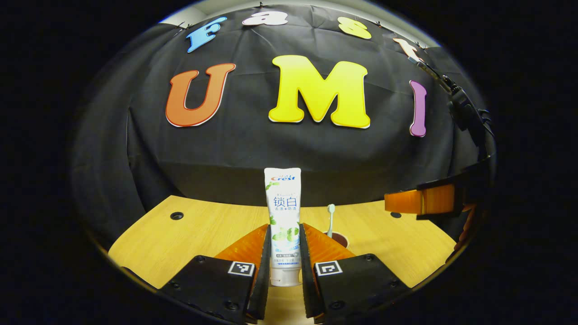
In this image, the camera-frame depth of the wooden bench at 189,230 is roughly 284 mm.
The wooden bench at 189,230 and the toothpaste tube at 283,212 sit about 352 mm from each other.
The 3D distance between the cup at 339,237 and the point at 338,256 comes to 205 mm.
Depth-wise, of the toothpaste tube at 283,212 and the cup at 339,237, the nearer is the toothpaste tube.
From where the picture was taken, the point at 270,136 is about 428 mm away.
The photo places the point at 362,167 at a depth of 442 mm.
